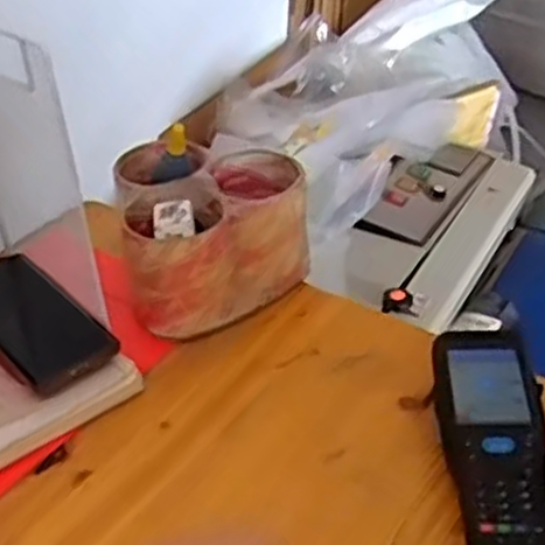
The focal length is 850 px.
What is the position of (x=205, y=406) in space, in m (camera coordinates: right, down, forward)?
(-0.048, 0.097, 0.608)

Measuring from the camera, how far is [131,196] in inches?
26.02

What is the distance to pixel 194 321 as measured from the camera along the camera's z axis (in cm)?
65.4

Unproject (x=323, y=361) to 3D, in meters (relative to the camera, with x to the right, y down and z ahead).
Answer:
(0.038, 0.067, 0.646)

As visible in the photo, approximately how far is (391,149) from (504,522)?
0.82 m

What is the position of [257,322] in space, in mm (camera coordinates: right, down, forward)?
(-13, 41, 691)

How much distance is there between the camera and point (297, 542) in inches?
20.26

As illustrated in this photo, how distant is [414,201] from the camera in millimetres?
1235

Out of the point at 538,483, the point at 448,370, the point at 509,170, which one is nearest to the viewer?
the point at 538,483

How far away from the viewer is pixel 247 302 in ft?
2.30

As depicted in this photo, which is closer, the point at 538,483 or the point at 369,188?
the point at 538,483

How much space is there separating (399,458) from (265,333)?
0.509 feet

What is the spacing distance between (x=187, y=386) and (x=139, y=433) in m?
0.06

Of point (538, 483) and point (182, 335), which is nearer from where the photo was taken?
point (538, 483)

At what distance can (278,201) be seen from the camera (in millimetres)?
656

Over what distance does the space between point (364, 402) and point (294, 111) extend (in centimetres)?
99.1

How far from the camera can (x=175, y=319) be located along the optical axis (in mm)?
647

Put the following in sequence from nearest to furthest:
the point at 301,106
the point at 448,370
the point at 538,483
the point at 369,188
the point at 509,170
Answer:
the point at 538,483, the point at 448,370, the point at 369,188, the point at 509,170, the point at 301,106

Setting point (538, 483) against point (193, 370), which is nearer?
point (538, 483)

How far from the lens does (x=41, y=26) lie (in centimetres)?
195.9

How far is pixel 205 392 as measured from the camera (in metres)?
0.62

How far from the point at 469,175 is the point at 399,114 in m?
0.14

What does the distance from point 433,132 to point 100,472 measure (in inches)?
34.22
